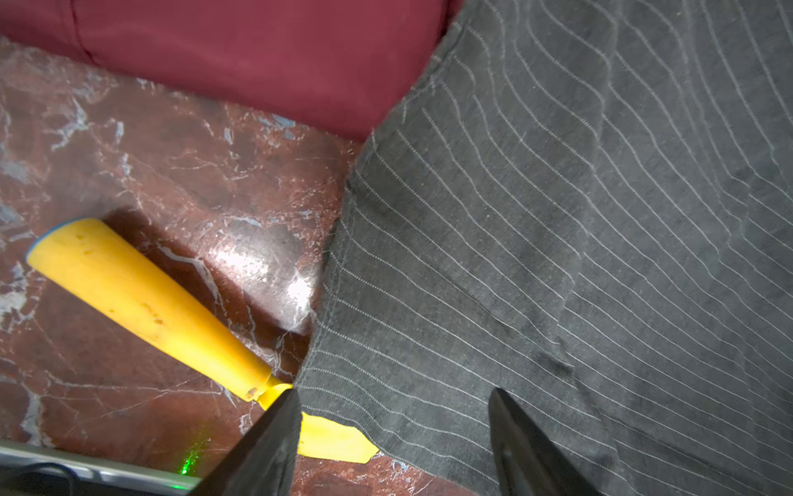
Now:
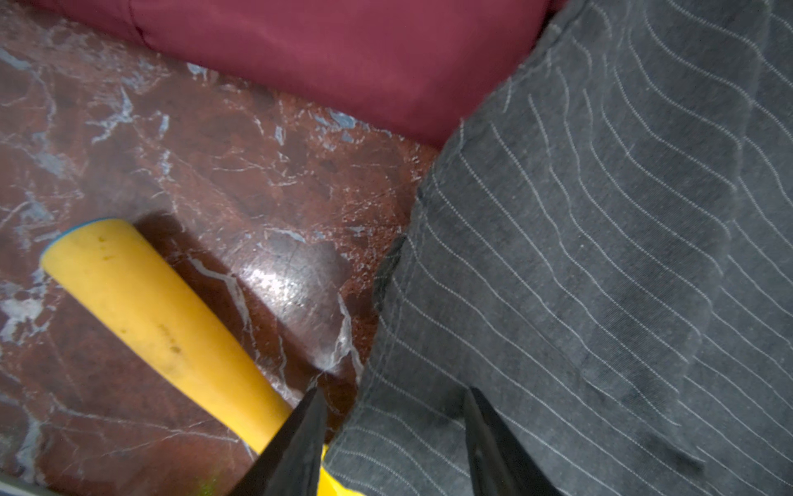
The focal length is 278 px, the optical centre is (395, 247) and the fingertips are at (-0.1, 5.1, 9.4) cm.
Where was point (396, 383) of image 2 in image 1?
[339, 331]
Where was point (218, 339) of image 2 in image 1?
[194, 311]
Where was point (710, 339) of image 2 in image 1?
[589, 280]
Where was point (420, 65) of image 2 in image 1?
[347, 76]
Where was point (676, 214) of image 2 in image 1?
[555, 187]
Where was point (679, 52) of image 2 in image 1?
[556, 57]
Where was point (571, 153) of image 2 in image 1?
[469, 145]
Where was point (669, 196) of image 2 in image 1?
[551, 174]
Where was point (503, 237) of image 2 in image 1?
[418, 214]
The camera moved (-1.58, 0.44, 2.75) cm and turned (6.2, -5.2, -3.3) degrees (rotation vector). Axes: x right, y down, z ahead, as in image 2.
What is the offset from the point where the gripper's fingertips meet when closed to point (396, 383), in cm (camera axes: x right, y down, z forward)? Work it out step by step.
Same point in image 1: (339, 331)
Lens distortion: small
With the camera's turn undone = (339, 331) rotated by (-6.2, 5.2, 3.3) degrees = (358, 361)
Shift in x = 358 − 396 = -38 px
Pixels from centre = 358 − 395 = -37 px
Depth = (focal length × move right − pixels from centre × move ahead) ÷ shift = (278 × (-1.58) − (-37) × 2.75) ÷ (-38) = (-439.24 − (-101.75)) ÷ (-38) = -337.49 ÷ (-38) = 8.9 cm
Right of the camera ≈ 0.0 cm
Down from the camera ≈ 4.1 cm
Offset = (right, down, depth) − fingertips = (0.0, 4.1, 8.9) − (-0.1, 5.1, 9.4) = (0.1, -1.0, -0.5) cm
If I closed now, would that point be between the fingertips? maybe
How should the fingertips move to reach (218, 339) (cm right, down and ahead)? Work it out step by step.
Same point in image 1: (194, 311)
Lens distortion: small, but non-square pixels can throw off triangulation
Depth ≈ 10.4 cm
Right of the camera ≈ -6.6 cm
Down from the camera ≈ 3.2 cm
Offset = (right, down, depth) − fingertips = (-6.6, 3.2, 10.4) − (-0.1, 5.1, 9.4) = (-6.5, -1.9, 1.0) cm
If I closed now, would that point be between the fingertips? no
